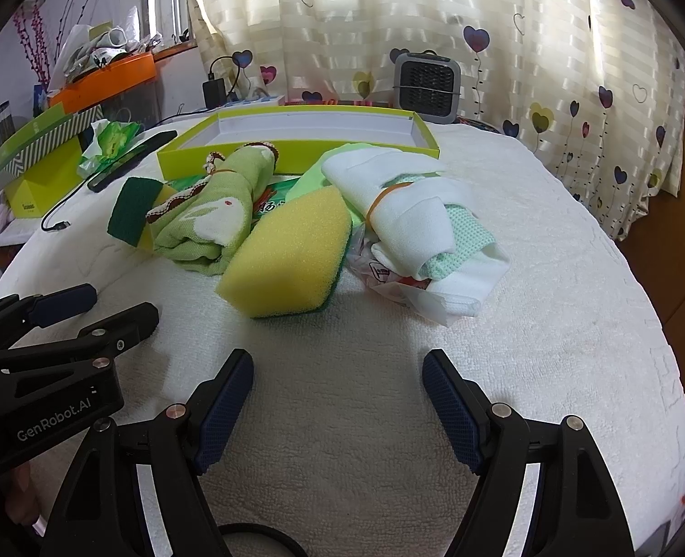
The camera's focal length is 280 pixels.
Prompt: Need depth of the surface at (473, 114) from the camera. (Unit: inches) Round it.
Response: 21 in

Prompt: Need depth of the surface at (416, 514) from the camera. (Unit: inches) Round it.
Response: 3 in

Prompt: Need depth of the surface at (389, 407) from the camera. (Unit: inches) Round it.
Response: 4 in

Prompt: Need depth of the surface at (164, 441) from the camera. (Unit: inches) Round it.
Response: 2 in

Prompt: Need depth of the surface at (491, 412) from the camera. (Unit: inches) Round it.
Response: 3 in

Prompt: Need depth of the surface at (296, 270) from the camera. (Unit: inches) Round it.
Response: 4 in

